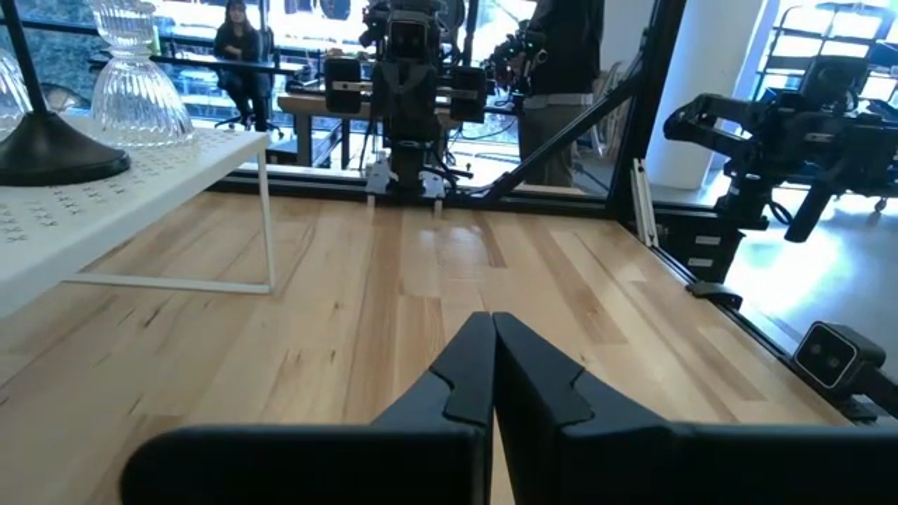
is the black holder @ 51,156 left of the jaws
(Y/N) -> Y
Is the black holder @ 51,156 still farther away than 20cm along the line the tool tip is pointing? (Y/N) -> N
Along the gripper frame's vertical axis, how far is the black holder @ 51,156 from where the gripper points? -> 2.5cm up
